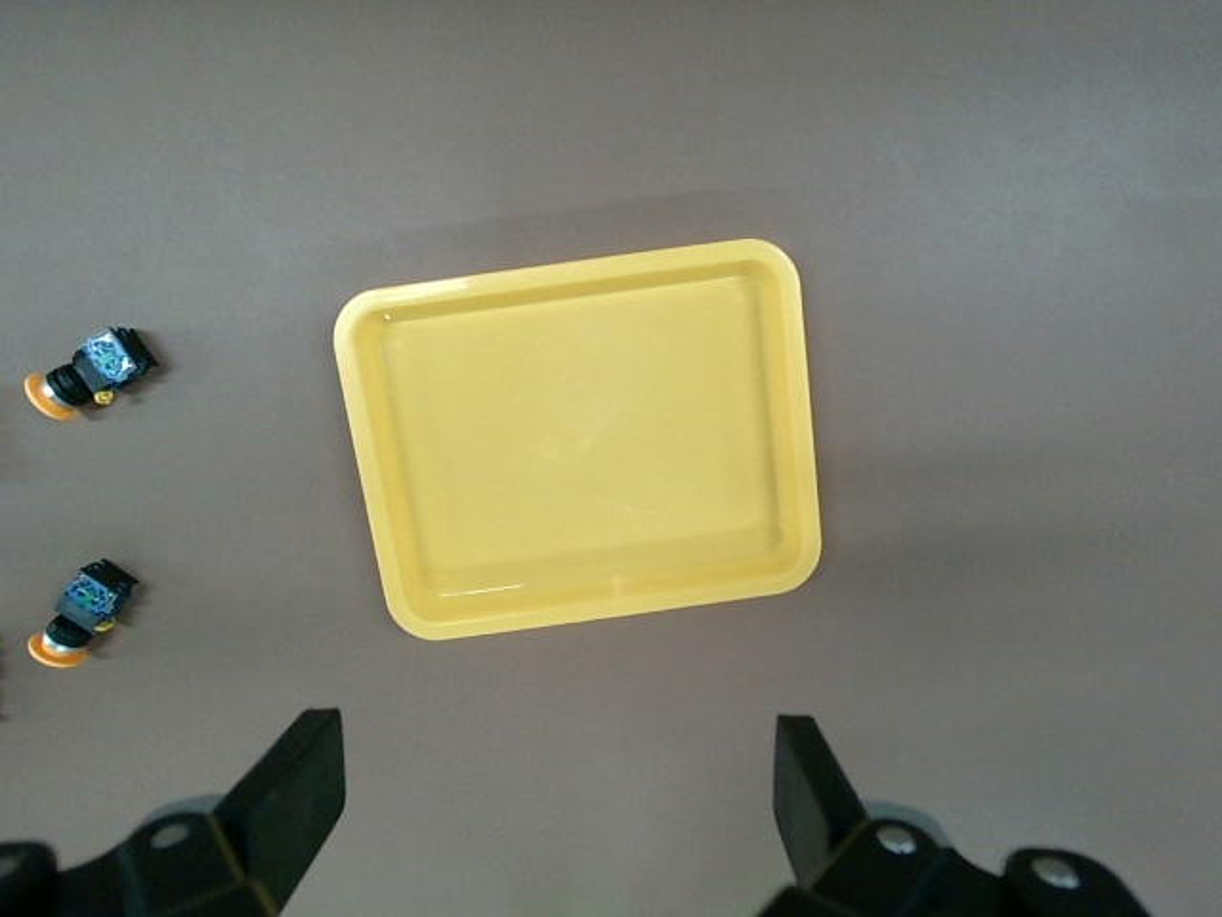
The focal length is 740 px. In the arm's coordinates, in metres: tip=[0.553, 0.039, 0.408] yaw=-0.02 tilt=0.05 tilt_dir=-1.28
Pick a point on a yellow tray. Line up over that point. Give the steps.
Yellow tray: pixel (583, 440)
Where the gripper would land: (589, 454)
Error right in the image ≈ -0.004 m
Error up in the image ≈ 0.011 m
Image right, in the arm's axes = (cos(yaw), sin(yaw)) = (cos(-0.02), sin(-0.02)) = (1.000, -0.020)
Image up, in the arm's axes = (-sin(yaw), cos(yaw)) = (0.020, 1.000)
Move = error right · image right + error up · image up = -0.004 · (1.000, -0.020) + 0.011 · (0.020, 1.000) = (-0.004, 0.011) m
New position = tip + move = (0.553, 0.039) + (-0.004, 0.011) = (0.549, 0.050) m
Length of the move = √((-0.004)² + 0.011²) = 0.012 m
Lined up before moving (within 0.02 m)? 0.012 < 0.02, so yes
